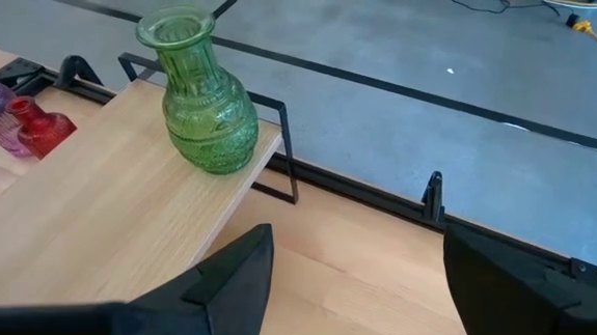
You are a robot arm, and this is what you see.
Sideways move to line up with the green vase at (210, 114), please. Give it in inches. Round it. left by 4 in
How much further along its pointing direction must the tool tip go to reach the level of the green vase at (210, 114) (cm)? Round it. 16 cm
